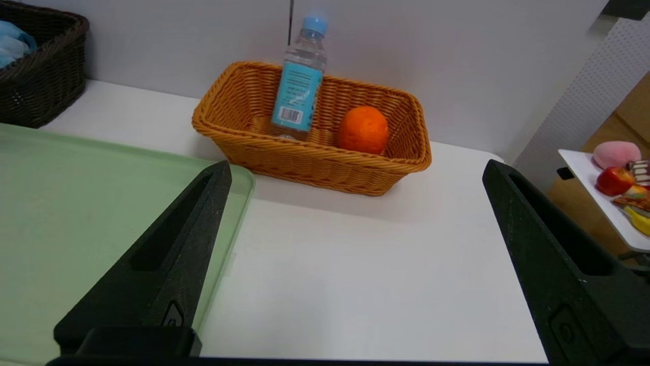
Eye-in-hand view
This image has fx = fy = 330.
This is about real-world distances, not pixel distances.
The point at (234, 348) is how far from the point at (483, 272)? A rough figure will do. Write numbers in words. Thirty centimetres.
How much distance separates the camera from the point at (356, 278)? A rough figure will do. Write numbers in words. Thirty-seven centimetres.
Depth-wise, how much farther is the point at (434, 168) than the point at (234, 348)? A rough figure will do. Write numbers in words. Twenty-five centimetres.
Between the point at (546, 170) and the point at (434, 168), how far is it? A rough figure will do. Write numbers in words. One hundred nineteen centimetres.
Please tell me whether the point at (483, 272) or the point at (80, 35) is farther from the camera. The point at (80, 35).
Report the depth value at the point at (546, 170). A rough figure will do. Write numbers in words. One hundred forty-four centimetres.
